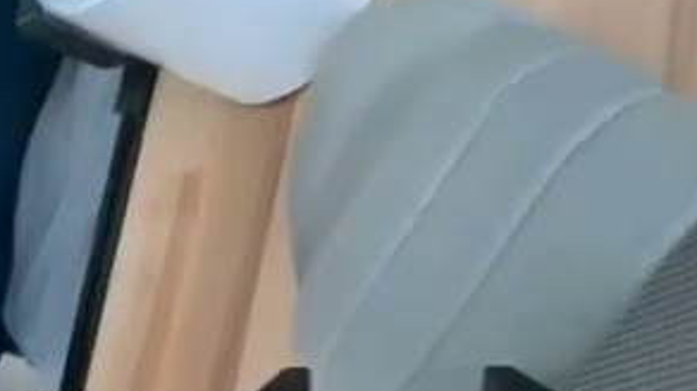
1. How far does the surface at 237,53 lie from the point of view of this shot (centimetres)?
About 24.8 centimetres.
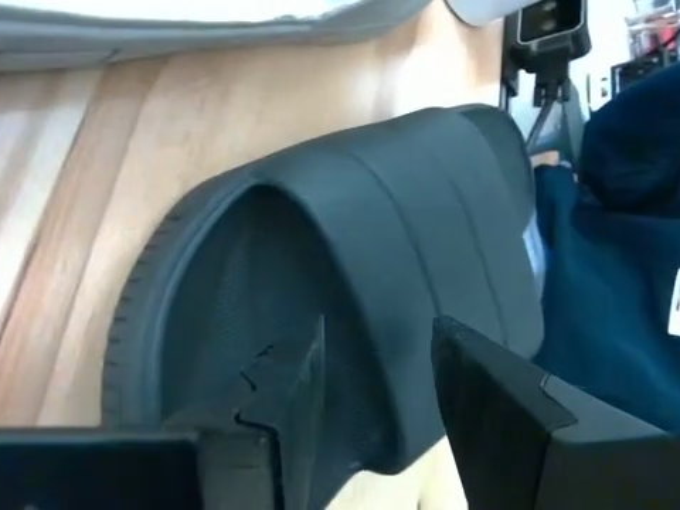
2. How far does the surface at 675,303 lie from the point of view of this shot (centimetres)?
About 61.6 centimetres.
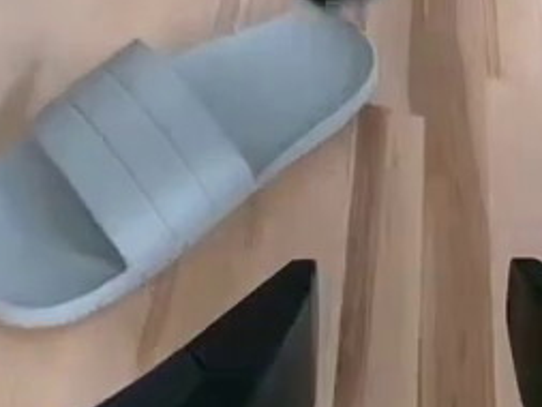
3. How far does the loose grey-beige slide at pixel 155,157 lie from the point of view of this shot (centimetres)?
About 33.9 centimetres.
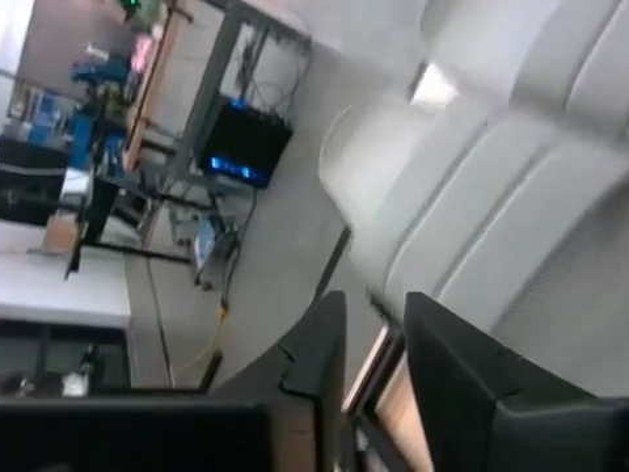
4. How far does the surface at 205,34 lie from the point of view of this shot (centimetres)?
About 291.3 centimetres.
